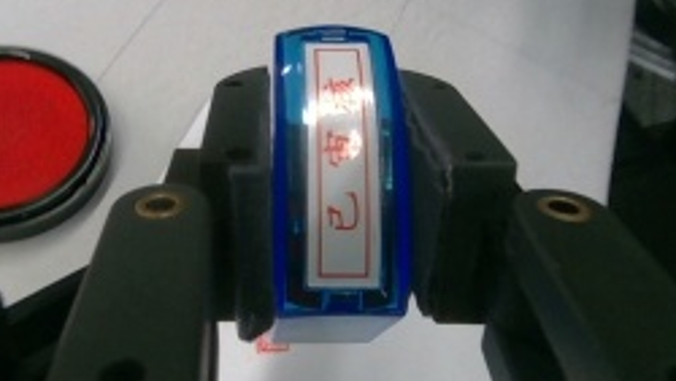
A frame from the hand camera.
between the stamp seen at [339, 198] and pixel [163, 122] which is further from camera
Pixel [163, 122]

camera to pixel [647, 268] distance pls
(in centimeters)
7.0 centimeters

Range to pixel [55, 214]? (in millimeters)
172 millimeters

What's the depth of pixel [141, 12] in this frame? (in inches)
9.0 inches

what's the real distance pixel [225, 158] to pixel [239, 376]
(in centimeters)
11.0 centimeters

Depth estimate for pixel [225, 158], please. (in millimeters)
84 millimeters

